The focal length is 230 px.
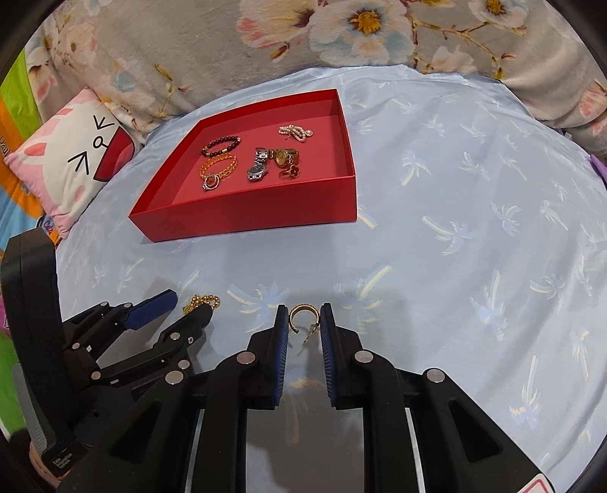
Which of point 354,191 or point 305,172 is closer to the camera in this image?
point 354,191

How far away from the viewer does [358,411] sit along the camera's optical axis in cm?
11.9

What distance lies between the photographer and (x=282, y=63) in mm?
396

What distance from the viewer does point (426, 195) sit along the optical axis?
0.672 feet

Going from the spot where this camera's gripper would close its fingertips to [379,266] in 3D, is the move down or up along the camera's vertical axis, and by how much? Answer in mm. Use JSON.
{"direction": "up", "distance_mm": 28}

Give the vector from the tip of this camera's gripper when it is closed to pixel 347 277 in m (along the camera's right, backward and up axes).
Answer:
(0.031, -0.045, 0.020)

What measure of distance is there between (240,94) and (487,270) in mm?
564

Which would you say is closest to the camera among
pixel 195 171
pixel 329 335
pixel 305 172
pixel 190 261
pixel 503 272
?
pixel 329 335

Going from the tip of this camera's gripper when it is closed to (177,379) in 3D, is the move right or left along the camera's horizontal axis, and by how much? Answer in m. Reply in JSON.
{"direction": "left", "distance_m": 0.045}

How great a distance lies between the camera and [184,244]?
231mm

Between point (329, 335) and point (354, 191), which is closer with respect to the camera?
point (329, 335)

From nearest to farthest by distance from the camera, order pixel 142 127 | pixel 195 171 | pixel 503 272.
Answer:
pixel 503 272
pixel 195 171
pixel 142 127

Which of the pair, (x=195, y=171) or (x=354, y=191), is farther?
(x=195, y=171)

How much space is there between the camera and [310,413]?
0.405ft

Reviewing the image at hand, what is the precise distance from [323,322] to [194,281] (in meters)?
0.143

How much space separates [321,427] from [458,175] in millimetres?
271

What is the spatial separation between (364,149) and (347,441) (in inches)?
11.47

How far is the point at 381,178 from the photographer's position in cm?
22.8

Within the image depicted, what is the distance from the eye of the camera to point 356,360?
0.249ft

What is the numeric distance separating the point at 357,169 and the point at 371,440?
0.813 ft

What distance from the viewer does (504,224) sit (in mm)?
168

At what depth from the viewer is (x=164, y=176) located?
0.264m

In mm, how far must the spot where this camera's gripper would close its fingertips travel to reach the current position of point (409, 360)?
73

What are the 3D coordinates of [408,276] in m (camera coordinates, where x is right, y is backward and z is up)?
(0.078, -0.164, -0.016)

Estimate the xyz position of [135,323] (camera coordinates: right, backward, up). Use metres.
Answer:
(-0.132, -0.143, -0.054)

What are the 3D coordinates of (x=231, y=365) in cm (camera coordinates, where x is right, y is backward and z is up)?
(-2.6, -7.3, -3.8)

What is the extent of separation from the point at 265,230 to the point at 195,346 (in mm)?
121
